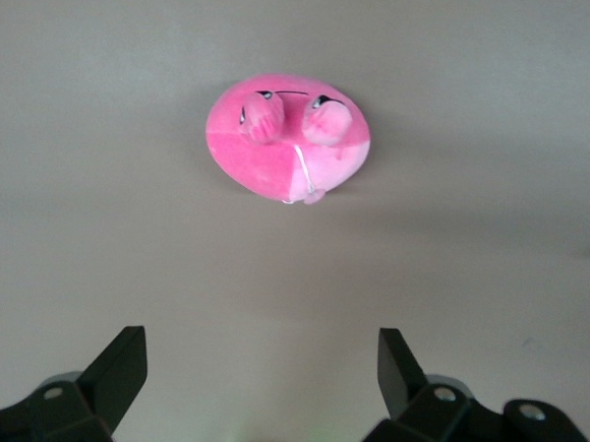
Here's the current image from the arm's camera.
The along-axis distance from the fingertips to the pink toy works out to 238 mm.
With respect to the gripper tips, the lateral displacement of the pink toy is 10 mm right.
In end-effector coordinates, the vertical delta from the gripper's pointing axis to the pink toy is 109 mm up.
